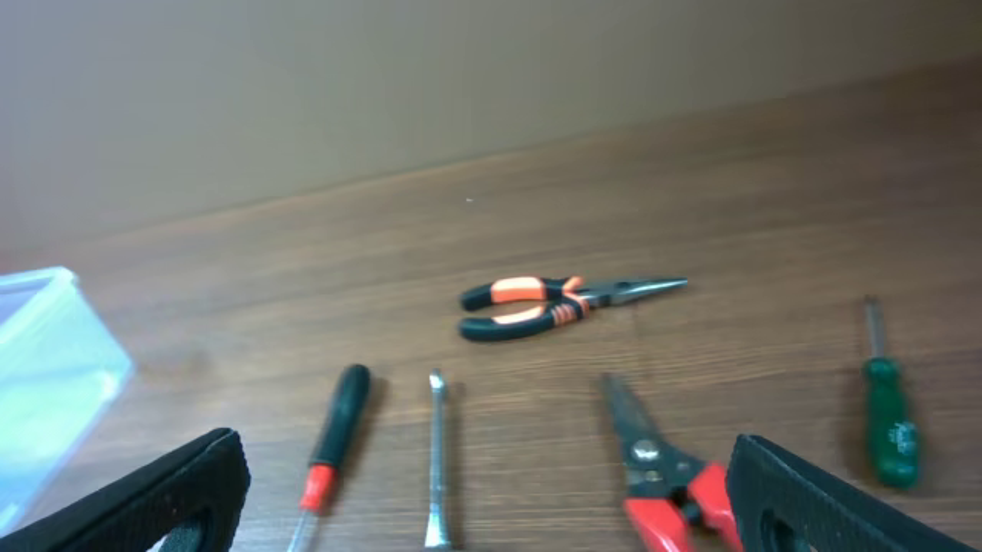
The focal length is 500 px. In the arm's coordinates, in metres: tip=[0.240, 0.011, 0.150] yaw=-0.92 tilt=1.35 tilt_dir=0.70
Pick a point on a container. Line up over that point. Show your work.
Container: at (66, 365)
Where the gripper would land: below the image
Gap right in the image ≈ -0.338 m
Gap up in the image ≈ 0.188 m
Image right, in the arm's axes = (cos(yaw), sin(yaw)) = (cos(-0.92), sin(-0.92)) = (0.606, -0.796)
Image up, in the arm's axes = (-sin(yaw), cos(yaw)) = (0.796, 0.606)
Move = gap right × image right + gap up × image up = -0.338 × (0.606, -0.796) + 0.188 × (0.796, 0.606) = (-0.055, 0.383) m
New position = tip + move = (0.240, 0.011) + (-0.055, 0.383) = (0.185, 0.394) m
Distance to move = √((-0.055)² + 0.383²) = 0.387 m
Lined up before the move (within 0.02 m)? 0.387 ≥ 0.02, so no
